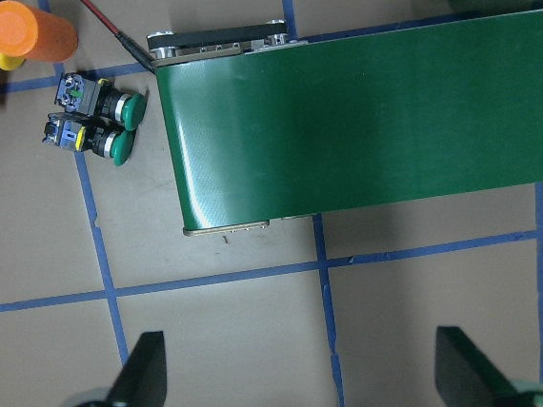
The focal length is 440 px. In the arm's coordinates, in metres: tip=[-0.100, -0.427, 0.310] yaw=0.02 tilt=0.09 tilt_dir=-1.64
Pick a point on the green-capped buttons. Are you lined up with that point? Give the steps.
Green-capped buttons: at (109, 144)
Where the gripper would land: (278, 190)
Offset right in the picture: about -0.166 m
Offset up in the picture: about 0.038 m
Picture right, in the arm's axes = (cos(yaw), sin(yaw)) = (cos(0.02), sin(0.02)) = (1.000, 0.020)
Picture up, in the arm's axes = (-sin(yaw), cos(yaw)) = (-0.020, 1.000)
Move = offset right * picture right + offset up * picture up = -0.166 * (1.000, 0.020) + 0.038 * (-0.020, 1.000) = (-0.167, 0.035) m
Goal = tip + move = (-0.100, -0.427) + (-0.167, 0.035) = (-0.267, -0.392) m
Distance to move = sqrt((-0.167)^2 + 0.035^2) = 0.171 m
Lined up (within 0.02 m)? 0.171 >= 0.02, so no
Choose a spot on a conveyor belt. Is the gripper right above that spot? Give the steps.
Conveyor belt: at (365, 122)
Where the gripper would land: (278, 190)
Offset right in the picture: about 0.076 m
Offset up in the picture: about 0.061 m
Picture right, in the arm's axes = (cos(yaw), sin(yaw)) = (cos(0.02), sin(0.02)) = (1.000, 0.020)
Picture up, in the arm's axes = (-sin(yaw), cos(yaw)) = (-0.020, 1.000)
Move = offset right * picture right + offset up * picture up = 0.076 * (1.000, 0.020) + 0.061 * (-0.020, 1.000) = (0.075, 0.063) m
Goal = tip + move = (-0.100, -0.427) + (0.075, 0.063) = (-0.025, -0.364) m
Distance to move = sqrt(0.075^2 + 0.063^2) = 0.098 m
Lined up (within 0.02 m)? 0.098 >= 0.02, so no
